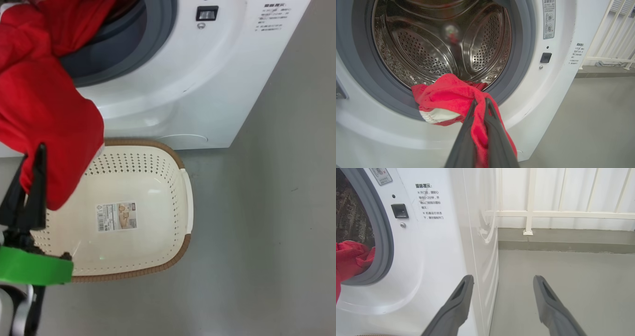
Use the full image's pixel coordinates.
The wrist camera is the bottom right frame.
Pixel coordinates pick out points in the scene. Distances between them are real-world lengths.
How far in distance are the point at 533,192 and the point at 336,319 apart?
1.000 meters

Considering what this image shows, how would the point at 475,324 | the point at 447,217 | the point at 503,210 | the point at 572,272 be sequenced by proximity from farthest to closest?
the point at 503,210
the point at 572,272
the point at 475,324
the point at 447,217

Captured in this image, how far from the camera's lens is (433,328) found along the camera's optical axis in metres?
0.062

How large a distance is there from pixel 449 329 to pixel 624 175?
1.253 meters

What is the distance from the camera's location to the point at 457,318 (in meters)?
0.072

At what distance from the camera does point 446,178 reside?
0.184m

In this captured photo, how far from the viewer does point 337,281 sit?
0.284 m

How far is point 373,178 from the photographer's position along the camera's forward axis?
0.721 feet

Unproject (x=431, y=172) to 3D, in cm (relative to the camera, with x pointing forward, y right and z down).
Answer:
(18.3, -6.4, -9.5)

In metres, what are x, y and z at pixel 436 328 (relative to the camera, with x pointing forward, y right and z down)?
(0.062, -0.020, 0.031)

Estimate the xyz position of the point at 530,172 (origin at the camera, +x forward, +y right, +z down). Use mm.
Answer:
(838, 257, -453)

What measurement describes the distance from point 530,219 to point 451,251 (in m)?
0.844

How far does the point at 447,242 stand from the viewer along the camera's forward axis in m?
0.228

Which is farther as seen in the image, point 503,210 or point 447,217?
point 503,210

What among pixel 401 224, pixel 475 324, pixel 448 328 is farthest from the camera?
pixel 475 324

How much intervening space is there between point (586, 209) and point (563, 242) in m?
0.273

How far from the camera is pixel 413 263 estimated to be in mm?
287

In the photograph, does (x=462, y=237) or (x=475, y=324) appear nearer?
(x=462, y=237)

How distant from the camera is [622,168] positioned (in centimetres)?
81.0

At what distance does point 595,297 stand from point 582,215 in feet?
1.813

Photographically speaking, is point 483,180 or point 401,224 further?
point 483,180

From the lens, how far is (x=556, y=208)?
38.47 inches

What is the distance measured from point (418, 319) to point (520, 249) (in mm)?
777
